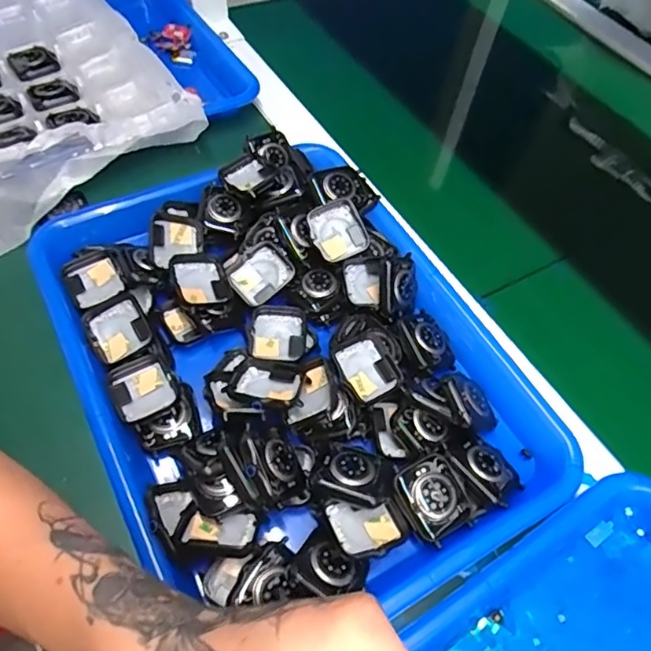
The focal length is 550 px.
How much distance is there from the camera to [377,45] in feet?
2.541

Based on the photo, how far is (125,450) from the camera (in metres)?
0.325

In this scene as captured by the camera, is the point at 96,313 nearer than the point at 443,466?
No

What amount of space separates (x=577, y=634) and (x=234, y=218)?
336 millimetres

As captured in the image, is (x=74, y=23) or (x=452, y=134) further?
(x=452, y=134)

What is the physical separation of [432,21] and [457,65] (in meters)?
0.091

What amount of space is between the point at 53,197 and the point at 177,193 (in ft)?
0.312

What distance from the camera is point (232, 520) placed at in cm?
30.2

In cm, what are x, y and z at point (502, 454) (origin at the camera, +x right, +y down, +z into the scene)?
(11.2, 8.2, 34.5)

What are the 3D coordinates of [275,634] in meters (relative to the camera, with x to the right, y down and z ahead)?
(-0.017, 0.108, 0.190)

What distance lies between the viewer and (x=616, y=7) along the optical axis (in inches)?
25.08

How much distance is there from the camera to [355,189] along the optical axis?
1.337 feet

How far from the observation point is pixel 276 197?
40.8cm

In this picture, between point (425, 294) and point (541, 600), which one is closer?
point (541, 600)

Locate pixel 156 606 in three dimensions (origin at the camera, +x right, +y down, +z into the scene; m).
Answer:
(-0.066, 0.109, 0.212)

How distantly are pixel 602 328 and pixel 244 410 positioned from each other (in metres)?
1.368

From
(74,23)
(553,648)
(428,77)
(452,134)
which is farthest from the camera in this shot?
(452,134)

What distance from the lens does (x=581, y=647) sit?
28.8cm

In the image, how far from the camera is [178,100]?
437mm

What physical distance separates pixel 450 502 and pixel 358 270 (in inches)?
6.57

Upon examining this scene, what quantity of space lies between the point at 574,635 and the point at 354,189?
0.311 metres

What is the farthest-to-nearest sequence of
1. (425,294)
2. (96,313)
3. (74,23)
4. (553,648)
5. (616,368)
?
(616,368) → (74,23) → (425,294) → (96,313) → (553,648)

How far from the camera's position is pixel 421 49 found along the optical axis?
808 mm
